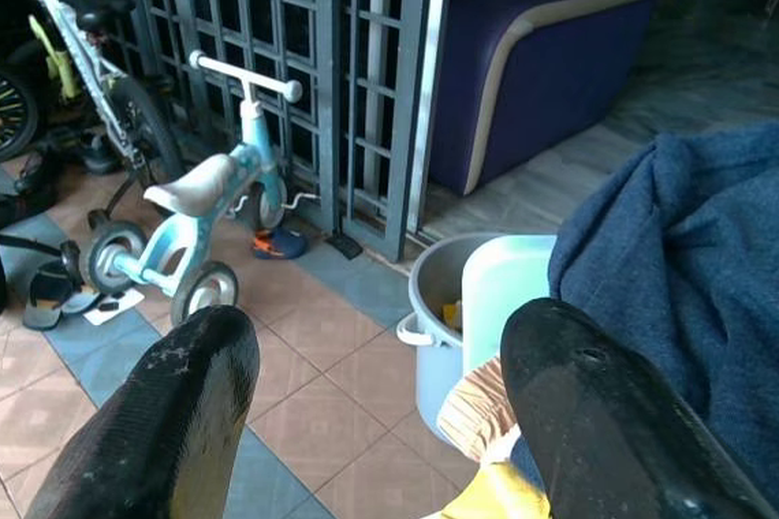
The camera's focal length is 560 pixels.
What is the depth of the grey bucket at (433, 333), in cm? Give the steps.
Actual size ≈ 30.0 cm
Edges: (417, 400), (458, 236)
Size in pixels = √((458 - 417)² + (400 - 236)²) = 169 px
Distance from the camera = focal length × actual size / size in pixels = 560 × 30.0 / 169 = 99.4 cm
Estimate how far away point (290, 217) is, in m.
1.423
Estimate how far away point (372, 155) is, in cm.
122.3
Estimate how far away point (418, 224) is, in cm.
133.1
